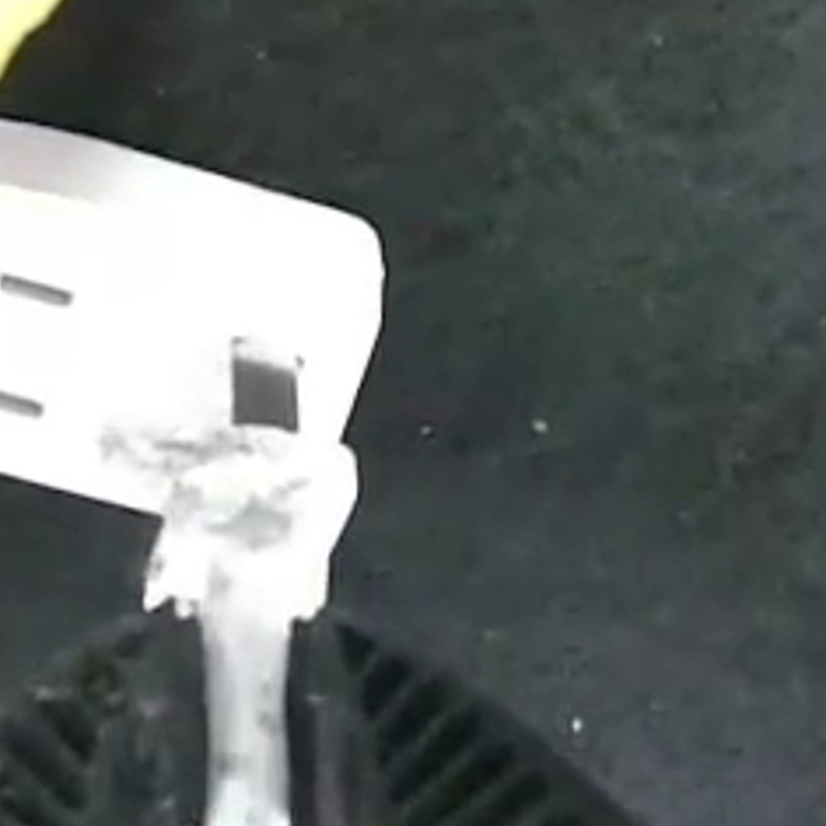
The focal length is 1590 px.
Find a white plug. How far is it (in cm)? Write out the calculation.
Pixel: (43, 295)
Edges: (19, 478), (113, 148)
Size in the image = √((113 - 19)² + (478 - 148)²) = 343 px
Actual size ≈ 3.5 cm
Distance = focal length × actual size / size in the image = 1590 × 3.5 / 343 = 16.2 cm
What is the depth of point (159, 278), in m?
0.147
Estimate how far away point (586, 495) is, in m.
0.168
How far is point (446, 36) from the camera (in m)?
0.145
